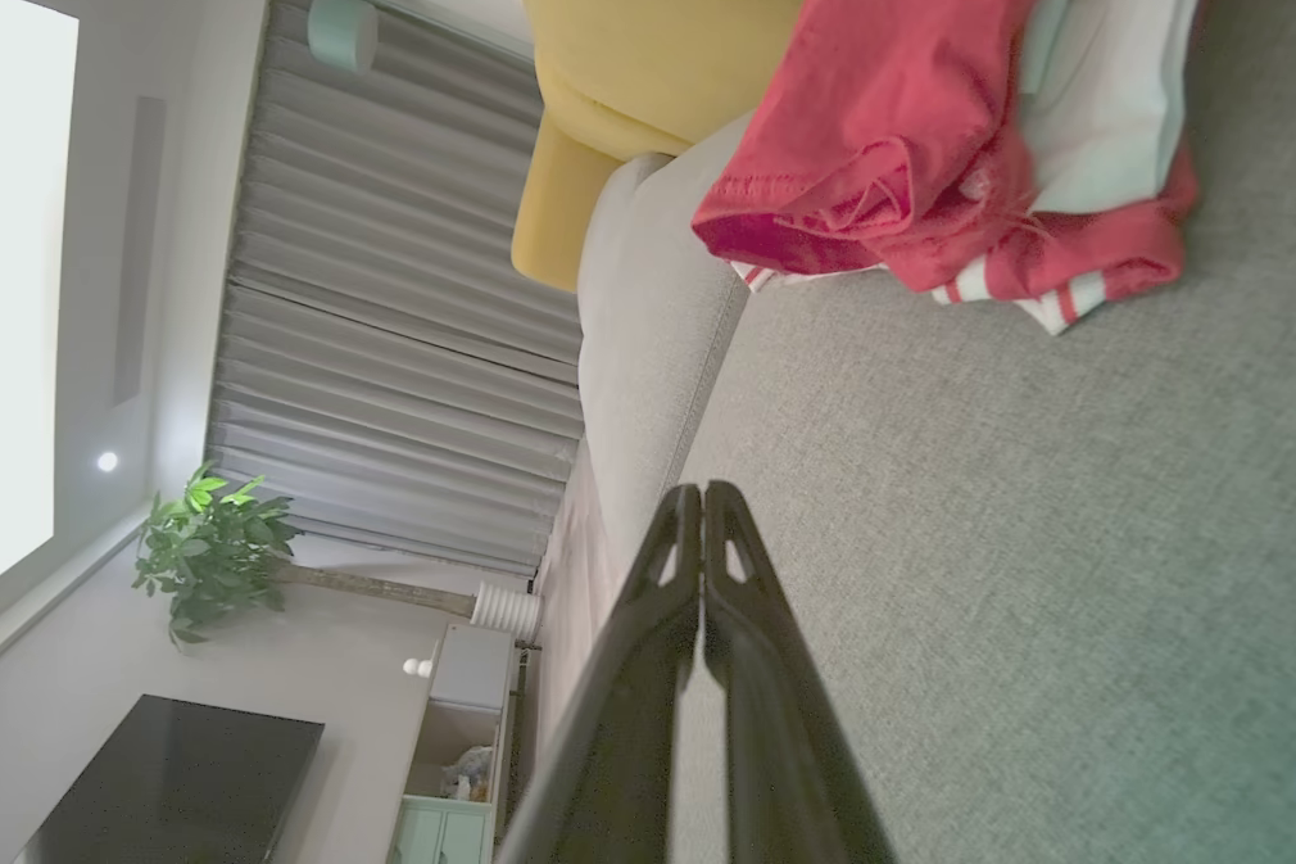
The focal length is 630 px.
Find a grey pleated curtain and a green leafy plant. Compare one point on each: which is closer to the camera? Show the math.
Grey pleated curtain: pixel (388, 324), depth ~ 354.9 cm
Green leafy plant: pixel (211, 551), depth ~ 291.6 cm
Comparison: 291.6 < 354.9
Closer: green leafy plant
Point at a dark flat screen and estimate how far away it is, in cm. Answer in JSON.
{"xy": [170, 774], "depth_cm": 225.3}
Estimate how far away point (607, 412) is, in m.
0.844
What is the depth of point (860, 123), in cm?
17.1
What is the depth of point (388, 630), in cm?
341.9
